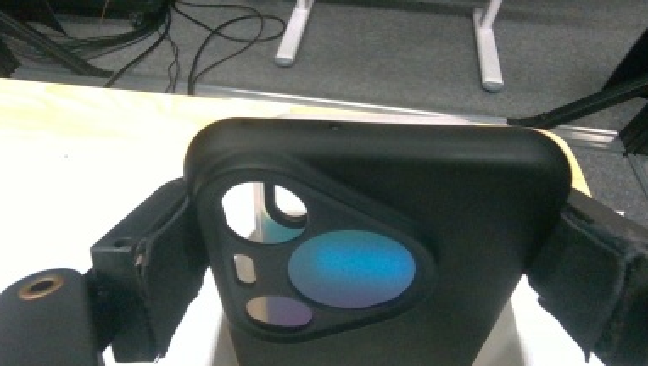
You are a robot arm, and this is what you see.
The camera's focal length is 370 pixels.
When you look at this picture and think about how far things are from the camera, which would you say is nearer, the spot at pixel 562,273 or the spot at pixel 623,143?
the spot at pixel 562,273

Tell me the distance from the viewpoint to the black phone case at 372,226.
~7.6cm

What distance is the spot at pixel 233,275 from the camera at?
~8.7cm

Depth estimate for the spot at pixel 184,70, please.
~131.4cm

